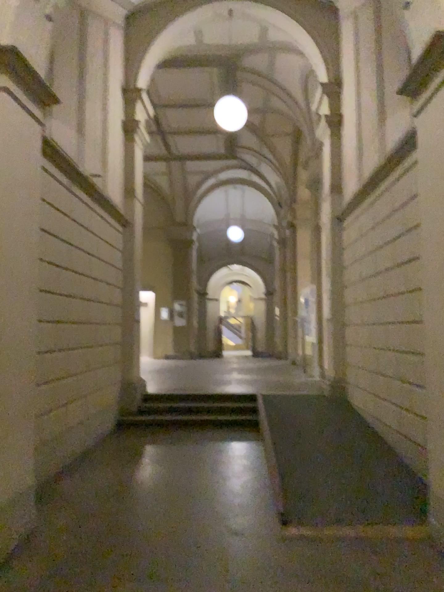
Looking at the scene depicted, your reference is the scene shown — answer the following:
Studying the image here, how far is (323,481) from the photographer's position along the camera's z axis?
422cm

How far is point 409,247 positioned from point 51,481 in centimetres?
384

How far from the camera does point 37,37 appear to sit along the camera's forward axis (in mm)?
3340

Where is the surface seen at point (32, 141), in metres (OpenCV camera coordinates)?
(-1.26, -0.99, 3.30)

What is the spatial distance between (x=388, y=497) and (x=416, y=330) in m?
1.46

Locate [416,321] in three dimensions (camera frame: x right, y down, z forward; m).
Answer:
(1.78, 0.29, 4.50)

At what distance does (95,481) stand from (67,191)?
2.74m

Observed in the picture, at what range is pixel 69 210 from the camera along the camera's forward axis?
16.1ft

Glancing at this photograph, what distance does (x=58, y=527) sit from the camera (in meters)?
3.41

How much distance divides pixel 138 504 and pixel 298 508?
1.23 meters

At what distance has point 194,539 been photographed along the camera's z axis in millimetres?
3254

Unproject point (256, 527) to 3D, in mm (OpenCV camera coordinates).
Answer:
(248, 1652, 3432)

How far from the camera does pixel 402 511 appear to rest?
362 centimetres

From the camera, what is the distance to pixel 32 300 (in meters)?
3.29

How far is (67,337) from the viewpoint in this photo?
482cm

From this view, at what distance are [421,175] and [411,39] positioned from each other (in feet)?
3.24

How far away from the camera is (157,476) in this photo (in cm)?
454
